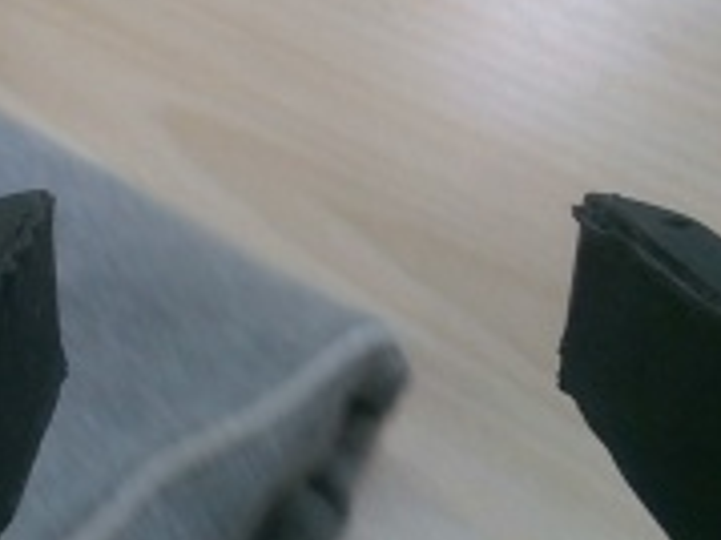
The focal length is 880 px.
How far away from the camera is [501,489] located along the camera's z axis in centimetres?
17.6

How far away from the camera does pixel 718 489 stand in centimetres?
8.2

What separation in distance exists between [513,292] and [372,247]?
0.105ft

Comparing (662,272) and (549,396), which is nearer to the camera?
(662,272)

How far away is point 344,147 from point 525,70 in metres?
0.057

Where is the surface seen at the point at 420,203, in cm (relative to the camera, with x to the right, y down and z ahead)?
(1.3, -1.6, 20.8)

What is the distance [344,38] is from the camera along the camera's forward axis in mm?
234

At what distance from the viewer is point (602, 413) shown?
10.0 cm

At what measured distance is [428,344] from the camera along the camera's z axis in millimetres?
189

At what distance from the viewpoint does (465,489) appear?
0.175 m

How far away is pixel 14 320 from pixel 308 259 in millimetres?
117

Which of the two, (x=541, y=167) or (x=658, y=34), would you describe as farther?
(x=658, y=34)

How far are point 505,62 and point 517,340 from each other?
83mm

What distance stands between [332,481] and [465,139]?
96 millimetres

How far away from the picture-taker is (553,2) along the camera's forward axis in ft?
0.828

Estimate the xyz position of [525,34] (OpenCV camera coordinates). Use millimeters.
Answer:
(44, -65, 244)

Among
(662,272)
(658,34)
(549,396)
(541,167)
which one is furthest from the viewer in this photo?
(658,34)

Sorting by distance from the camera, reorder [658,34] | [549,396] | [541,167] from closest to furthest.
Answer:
[549,396], [541,167], [658,34]

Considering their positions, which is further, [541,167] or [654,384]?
[541,167]

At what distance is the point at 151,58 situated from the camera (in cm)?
22.0

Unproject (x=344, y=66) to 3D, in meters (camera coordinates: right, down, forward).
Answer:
(-0.005, -0.053, 0.228)

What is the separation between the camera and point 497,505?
6.89 inches

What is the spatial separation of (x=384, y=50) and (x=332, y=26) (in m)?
0.016
